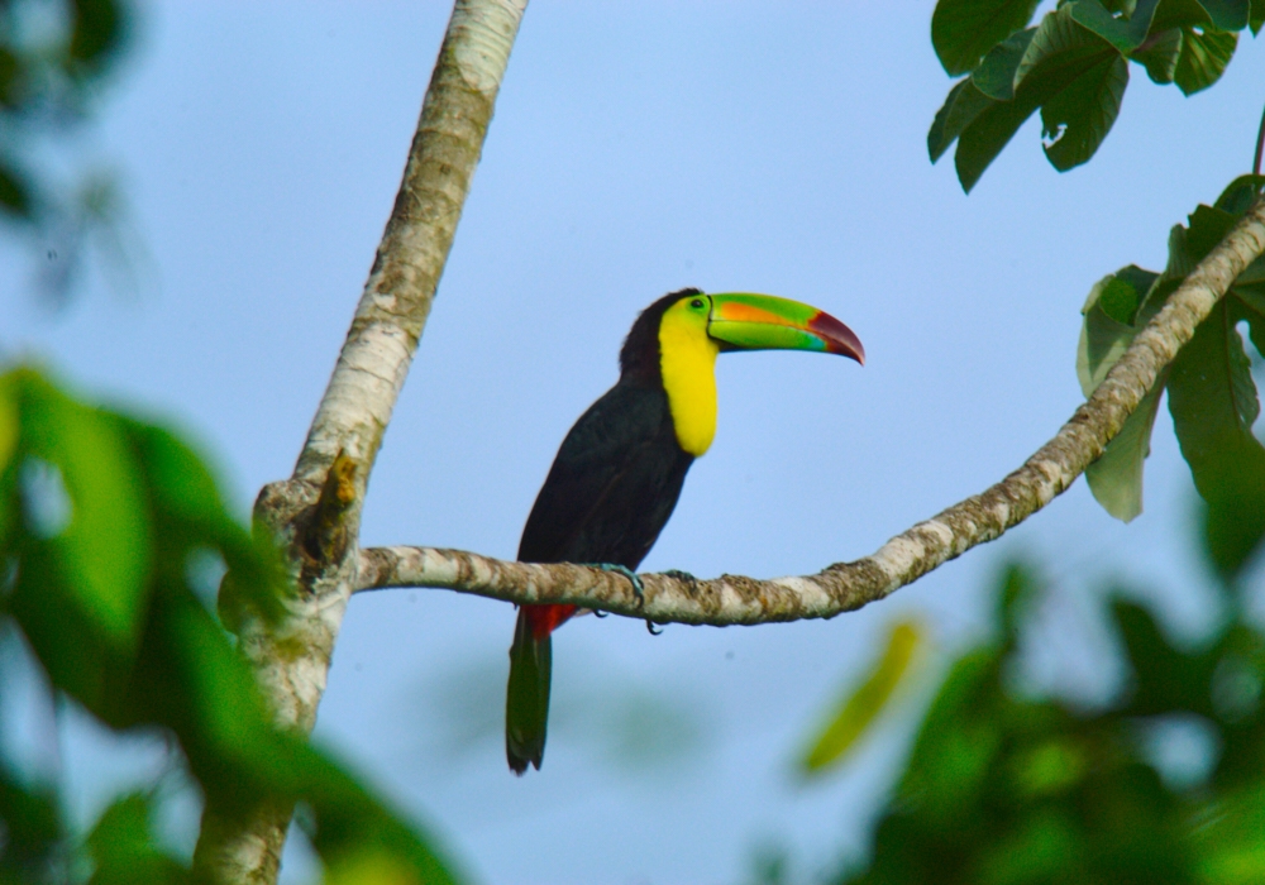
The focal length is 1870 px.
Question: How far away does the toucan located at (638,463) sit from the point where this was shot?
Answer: Approximately 1.62 m.

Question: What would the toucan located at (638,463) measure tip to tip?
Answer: Approximately 0.45 m.

